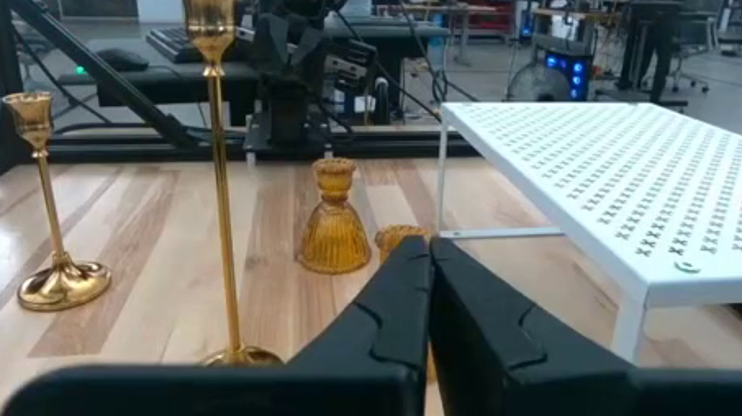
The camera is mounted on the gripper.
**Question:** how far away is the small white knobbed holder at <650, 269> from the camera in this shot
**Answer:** Small white knobbed holder not found

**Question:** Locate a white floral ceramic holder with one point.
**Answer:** No white floral ceramic holder in view

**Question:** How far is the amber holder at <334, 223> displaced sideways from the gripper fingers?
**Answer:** 0.049 metres to the left

